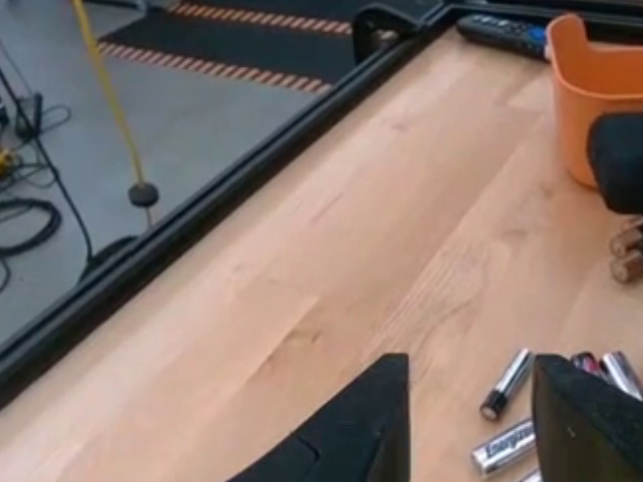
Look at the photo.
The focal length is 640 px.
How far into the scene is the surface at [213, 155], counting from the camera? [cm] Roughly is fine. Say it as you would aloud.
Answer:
Two hundred thirty-five centimetres.
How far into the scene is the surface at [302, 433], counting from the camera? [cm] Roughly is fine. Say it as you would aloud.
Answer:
Eight centimetres.
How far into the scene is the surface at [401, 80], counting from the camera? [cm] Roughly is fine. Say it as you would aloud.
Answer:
Sixty-one centimetres.
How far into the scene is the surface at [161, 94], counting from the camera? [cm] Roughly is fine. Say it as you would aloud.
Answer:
Two hundred eighty-five centimetres.
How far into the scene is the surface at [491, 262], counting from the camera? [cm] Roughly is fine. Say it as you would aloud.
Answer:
Thirty-nine centimetres.
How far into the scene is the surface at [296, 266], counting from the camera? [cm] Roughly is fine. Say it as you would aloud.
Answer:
Forty-two centimetres.
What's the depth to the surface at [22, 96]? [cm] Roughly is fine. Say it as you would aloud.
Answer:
Three hundred six centimetres.
